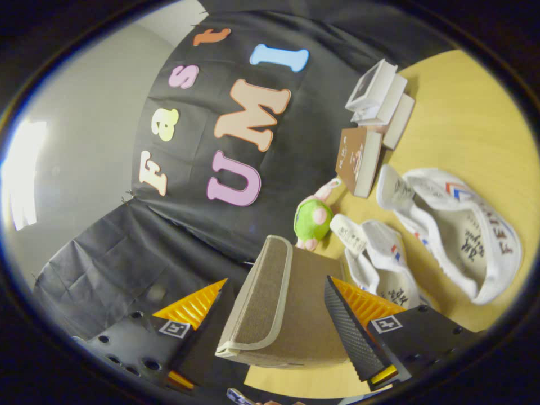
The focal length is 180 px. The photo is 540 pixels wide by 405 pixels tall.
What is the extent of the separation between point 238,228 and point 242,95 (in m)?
0.88

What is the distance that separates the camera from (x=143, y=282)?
2.500ft

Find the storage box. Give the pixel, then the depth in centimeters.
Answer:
[287,304], 20.5 centimeters

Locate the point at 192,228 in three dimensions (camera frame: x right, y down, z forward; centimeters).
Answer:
(-55.5, 20.9, 122.7)

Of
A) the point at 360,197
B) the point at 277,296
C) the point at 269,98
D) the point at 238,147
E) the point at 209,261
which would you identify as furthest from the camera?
the point at 209,261

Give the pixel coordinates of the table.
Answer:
(472, 118)

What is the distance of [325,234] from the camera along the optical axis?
1.662ft

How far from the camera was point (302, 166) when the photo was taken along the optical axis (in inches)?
34.14

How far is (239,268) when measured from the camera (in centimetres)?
110.7

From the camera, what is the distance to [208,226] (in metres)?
1.19

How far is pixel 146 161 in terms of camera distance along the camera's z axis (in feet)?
3.70

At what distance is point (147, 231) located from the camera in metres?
1.12

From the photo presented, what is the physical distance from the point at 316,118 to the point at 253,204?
2.017ft

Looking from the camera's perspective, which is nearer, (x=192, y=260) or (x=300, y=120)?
(x=300, y=120)

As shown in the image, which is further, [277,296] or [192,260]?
[192,260]

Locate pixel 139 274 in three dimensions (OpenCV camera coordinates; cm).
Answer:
(-77.1, 46.4, 79.8)

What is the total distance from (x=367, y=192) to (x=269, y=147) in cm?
60.8

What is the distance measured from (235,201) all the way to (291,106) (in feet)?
2.17

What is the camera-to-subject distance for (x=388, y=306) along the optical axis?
0.243 ft
